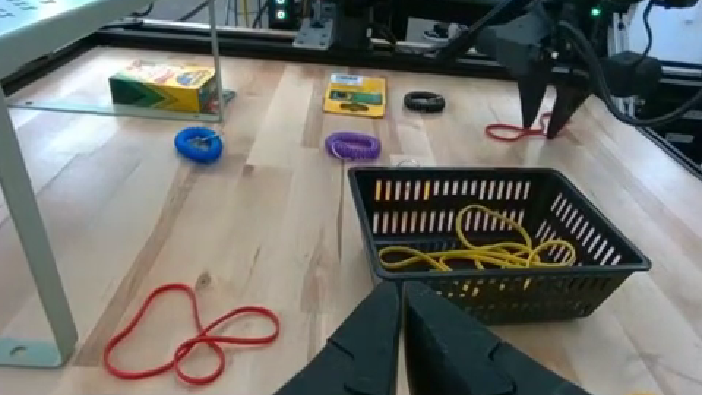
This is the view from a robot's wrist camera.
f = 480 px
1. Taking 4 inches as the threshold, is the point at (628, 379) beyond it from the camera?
yes
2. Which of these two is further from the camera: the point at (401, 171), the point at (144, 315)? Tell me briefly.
It would be the point at (401, 171).
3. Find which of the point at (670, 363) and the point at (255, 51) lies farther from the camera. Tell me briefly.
the point at (255, 51)
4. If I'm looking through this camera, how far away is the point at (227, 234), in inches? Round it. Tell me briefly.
Roughly 13 inches.
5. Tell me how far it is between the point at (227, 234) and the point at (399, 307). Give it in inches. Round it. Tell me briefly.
Best guess: 11 inches.
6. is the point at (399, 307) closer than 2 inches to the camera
no
